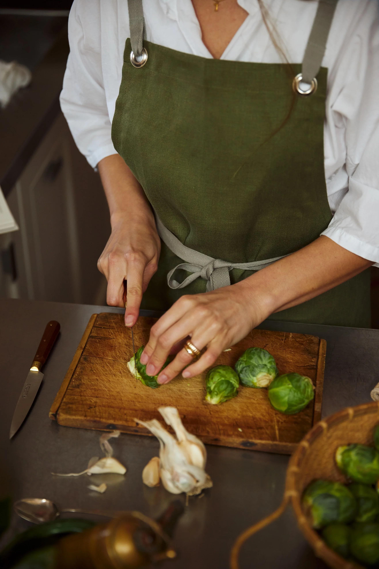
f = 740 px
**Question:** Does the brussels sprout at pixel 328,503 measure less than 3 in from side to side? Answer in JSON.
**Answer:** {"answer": true}

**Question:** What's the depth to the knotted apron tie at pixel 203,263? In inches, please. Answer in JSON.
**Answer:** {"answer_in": 43.8}

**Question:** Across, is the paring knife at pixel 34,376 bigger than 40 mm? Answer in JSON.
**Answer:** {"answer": false}

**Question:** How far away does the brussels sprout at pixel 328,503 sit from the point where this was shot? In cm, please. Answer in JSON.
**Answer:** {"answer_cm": 74.6}

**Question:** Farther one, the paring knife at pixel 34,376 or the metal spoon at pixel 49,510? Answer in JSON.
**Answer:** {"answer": "paring knife"}

